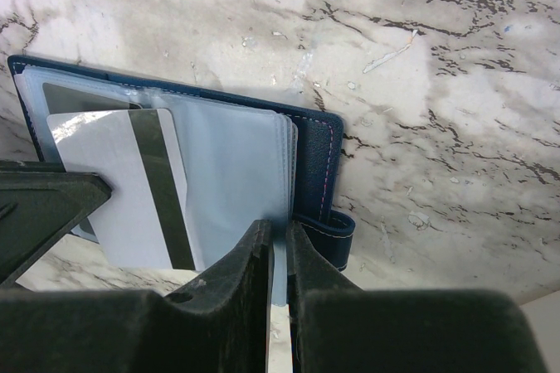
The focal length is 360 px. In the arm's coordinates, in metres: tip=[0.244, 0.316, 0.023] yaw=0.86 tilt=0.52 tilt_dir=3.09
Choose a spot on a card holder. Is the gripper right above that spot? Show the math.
Card holder: at (328, 225)
Where the gripper would land: (289, 213)
Error right in the picture ≈ 0.019 m
Error up in the picture ≈ 0.001 m
Picture right, in the arm's axes = (cos(yaw), sin(yaw)) = (cos(0.86), sin(0.86)) = (0.652, 0.758)
Picture up, in the arm's axes = (-sin(yaw), cos(yaw)) = (-0.758, 0.652)
Move = error right × picture right + error up × picture up = 0.019 × (0.652, 0.758) + 0.001 × (-0.758, 0.652) = (0.012, 0.015) m
Target = tip + move = (0.244, 0.316) + (0.012, 0.015) = (0.256, 0.331) m
Distance to move = √(0.012² + 0.015²) = 0.019 m
Lined up (within 0.02 m)? 0.019 < 0.02, so yes
